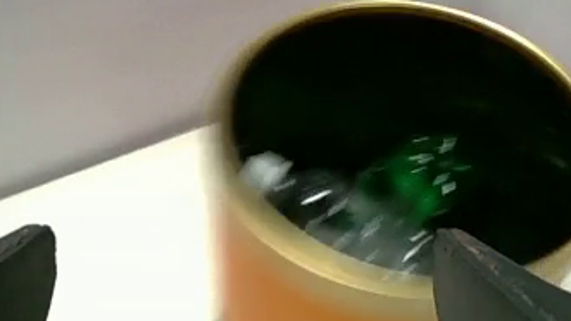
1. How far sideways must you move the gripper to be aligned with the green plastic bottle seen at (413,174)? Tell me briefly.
About 11.0 centimetres to the right.
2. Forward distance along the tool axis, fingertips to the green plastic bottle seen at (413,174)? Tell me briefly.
That'd be 22.3 centimetres.
